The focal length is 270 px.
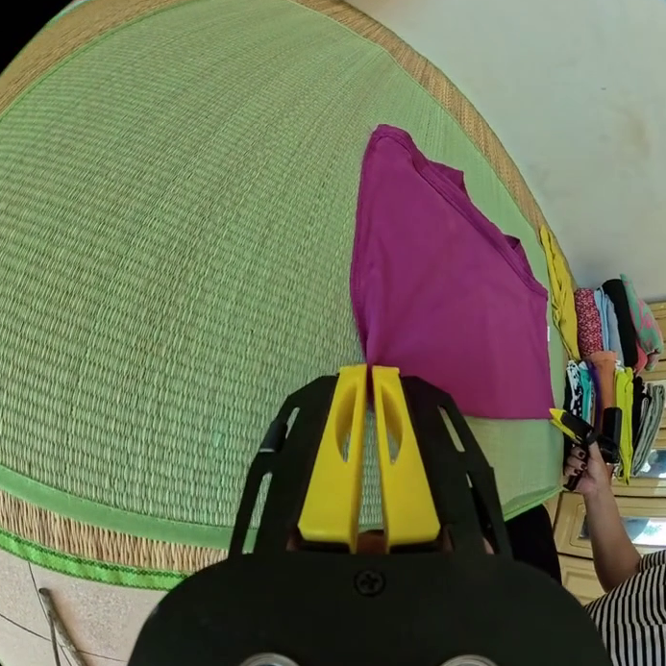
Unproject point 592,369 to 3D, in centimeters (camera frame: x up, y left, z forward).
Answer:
(-8.6, -87.7, 64.4)

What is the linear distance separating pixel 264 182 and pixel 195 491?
248mm

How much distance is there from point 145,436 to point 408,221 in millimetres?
324

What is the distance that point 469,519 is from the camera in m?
0.052

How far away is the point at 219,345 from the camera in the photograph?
7.04 inches

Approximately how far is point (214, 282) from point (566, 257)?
59.03 inches

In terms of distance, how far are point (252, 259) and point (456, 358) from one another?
0.810ft

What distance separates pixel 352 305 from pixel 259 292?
86 mm

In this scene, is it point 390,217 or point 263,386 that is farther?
point 390,217

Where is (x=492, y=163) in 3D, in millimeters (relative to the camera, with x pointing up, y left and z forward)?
(463, -390, 563)

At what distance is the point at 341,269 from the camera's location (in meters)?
0.250

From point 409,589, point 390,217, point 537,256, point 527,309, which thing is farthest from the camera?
point 537,256

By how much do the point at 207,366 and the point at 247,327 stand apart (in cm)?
4.0

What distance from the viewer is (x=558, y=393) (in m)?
0.617

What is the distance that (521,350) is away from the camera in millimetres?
426

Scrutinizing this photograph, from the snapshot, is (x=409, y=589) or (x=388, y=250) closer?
(x=409, y=589)

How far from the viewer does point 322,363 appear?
0.713 ft

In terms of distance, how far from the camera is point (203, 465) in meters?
0.151

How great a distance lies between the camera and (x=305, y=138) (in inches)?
10.17

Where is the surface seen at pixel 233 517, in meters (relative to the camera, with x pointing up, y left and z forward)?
(-0.118, 0.071, 0.147)

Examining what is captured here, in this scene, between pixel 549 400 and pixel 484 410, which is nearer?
pixel 484 410

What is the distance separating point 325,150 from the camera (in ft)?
0.886

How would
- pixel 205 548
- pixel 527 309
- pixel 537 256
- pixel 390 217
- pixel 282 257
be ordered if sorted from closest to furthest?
pixel 205 548, pixel 282 257, pixel 390 217, pixel 527 309, pixel 537 256
